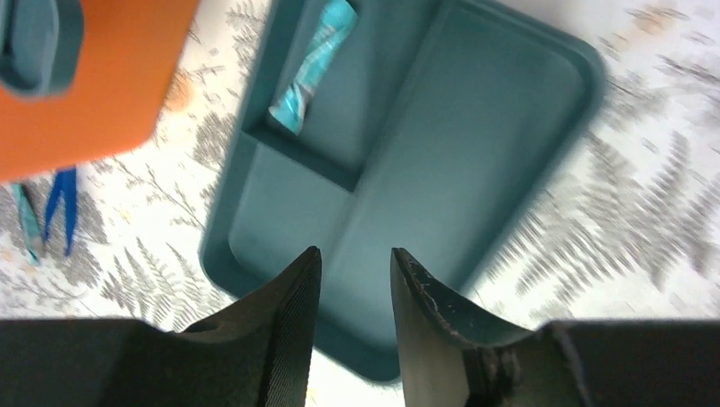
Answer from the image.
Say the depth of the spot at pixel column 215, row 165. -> 0.259 m
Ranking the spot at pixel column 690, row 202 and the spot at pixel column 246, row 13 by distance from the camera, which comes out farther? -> the spot at pixel column 246, row 13
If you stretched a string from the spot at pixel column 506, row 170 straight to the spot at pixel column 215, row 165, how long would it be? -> 0.184 m
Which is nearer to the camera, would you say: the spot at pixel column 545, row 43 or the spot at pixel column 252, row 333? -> the spot at pixel column 252, row 333
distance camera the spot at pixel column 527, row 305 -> 0.221 m
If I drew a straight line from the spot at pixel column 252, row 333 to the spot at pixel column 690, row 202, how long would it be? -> 0.209 m
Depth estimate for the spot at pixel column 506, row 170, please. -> 0.201 m
